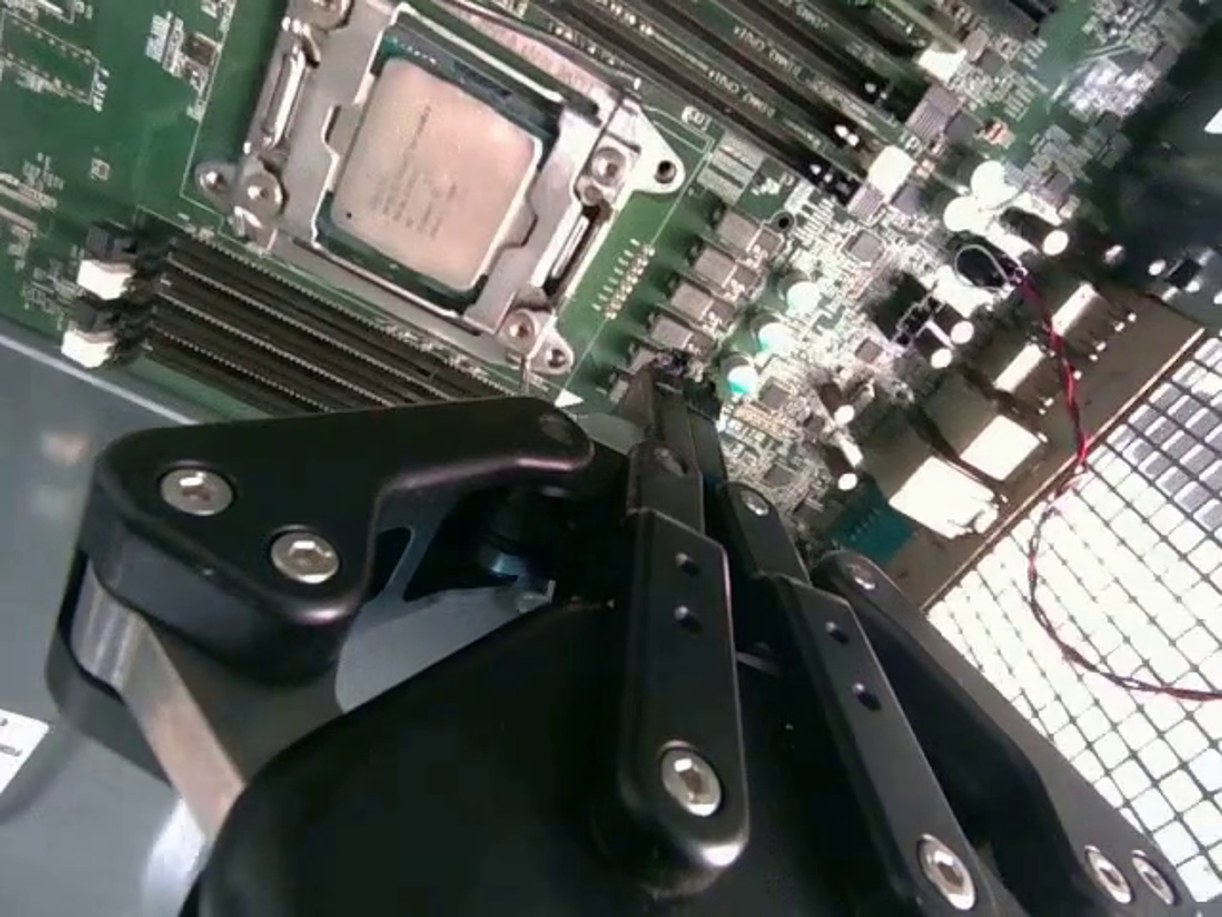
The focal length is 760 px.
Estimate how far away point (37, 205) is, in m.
0.19
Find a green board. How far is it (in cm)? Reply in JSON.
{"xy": [802, 287], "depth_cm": 18.8}
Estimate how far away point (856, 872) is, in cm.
6.7
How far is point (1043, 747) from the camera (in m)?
0.09
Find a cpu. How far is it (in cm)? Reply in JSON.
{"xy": [426, 172], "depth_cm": 17.4}
